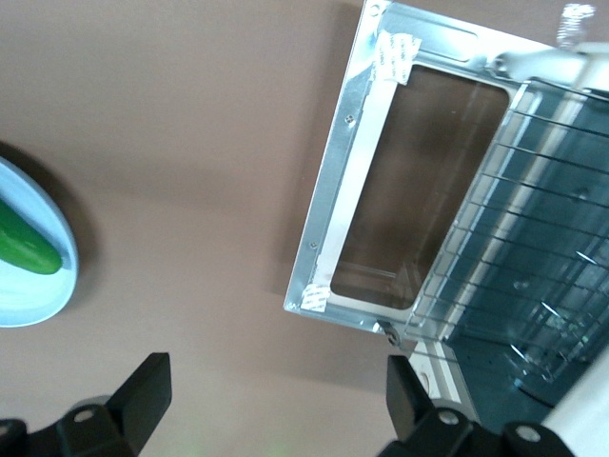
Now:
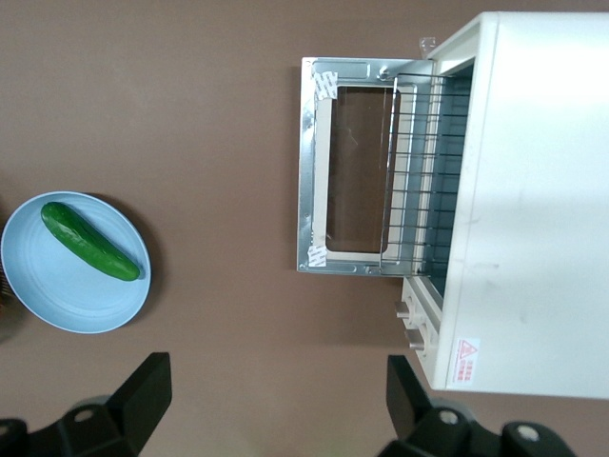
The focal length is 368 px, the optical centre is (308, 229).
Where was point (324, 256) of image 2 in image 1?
[324, 299]
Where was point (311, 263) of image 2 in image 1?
[305, 304]
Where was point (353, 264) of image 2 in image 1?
[361, 315]
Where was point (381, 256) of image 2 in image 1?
[400, 313]
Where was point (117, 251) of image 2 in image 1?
[27, 231]
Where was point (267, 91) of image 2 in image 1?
[293, 37]
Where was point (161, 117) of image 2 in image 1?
[107, 40]
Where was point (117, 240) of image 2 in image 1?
[29, 213]
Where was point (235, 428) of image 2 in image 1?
[174, 436]
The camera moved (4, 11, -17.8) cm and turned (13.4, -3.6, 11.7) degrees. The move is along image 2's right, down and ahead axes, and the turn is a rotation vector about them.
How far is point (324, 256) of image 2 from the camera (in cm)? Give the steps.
Match in image 1: (324, 299)
Lens distortion: small
Without the rotation = (324, 299) rotated by (-13.4, 3.6, -11.7) degrees = (374, 387)
Parallax in y = 387 − 256 = 131 px
Pixels from centre = 387 − 229 = 158 px
Depth = (focal length × move down − pixels from centre × move ahead) / parallax = (368 × 11 − 158 × (-17.8)) / 131 = (4048 − (-2812.4)) / 131 = 6860.4 / 131 = 52.4 cm
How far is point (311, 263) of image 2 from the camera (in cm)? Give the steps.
Match in image 1: (305, 304)
Lens distortion: small
Without the rotation = (305, 304) rotated by (-13.4, 3.6, -11.7) degrees = (355, 396)
Parallax in y = 396 − 263 = 133 px
Pixels from centre = 396 − 229 = 167 px
Depth = (focal length × move down − pixels from centre × move ahead) / parallax = (368 × 11 − 167 × (-17.8)) / 133 = (4048 − (-2972.6)) / 133 = 7020.6 / 133 = 52.8 cm
